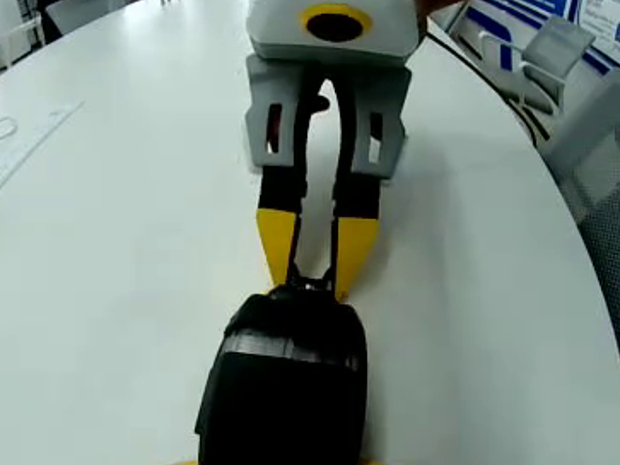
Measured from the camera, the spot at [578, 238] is 26.6 centimeters away.
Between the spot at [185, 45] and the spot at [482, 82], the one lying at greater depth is the spot at [185, 45].
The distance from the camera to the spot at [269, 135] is 18.6 centimeters.
